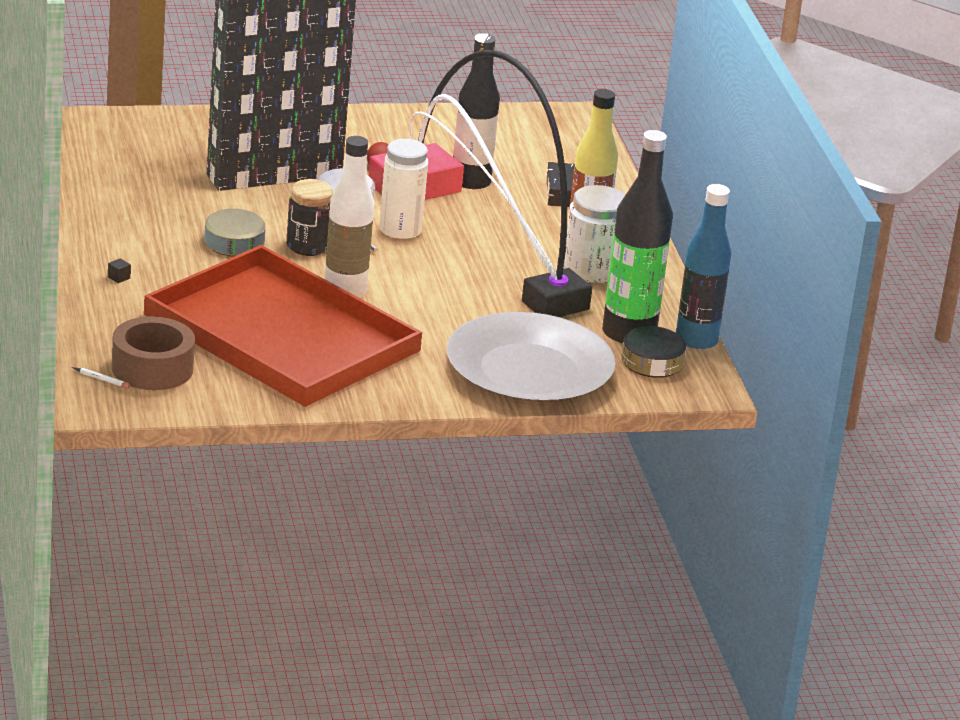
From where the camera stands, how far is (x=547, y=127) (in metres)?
4.940

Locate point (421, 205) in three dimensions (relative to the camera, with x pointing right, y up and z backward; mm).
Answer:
(-83, 219, -4575)

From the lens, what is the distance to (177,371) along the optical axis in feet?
13.747

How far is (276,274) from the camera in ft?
14.670

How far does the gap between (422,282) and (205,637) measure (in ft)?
2.183

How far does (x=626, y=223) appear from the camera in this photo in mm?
4315

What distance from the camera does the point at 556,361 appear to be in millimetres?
4336

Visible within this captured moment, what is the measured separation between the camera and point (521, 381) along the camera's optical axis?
14.052 ft

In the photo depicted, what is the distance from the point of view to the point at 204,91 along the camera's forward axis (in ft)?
20.639

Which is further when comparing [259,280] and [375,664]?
[375,664]

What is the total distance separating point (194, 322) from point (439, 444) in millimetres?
1048

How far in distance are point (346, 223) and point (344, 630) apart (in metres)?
0.730

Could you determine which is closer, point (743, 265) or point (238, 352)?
point (238, 352)

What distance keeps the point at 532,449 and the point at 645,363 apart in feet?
3.233

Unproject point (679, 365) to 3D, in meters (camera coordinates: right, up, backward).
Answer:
(0.268, -0.007, -4.336)

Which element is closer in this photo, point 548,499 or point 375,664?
point 375,664

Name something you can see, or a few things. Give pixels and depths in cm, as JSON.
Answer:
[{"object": "bottle", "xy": [480, 114], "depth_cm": 468.2}]

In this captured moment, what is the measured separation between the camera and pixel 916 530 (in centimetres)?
517.7
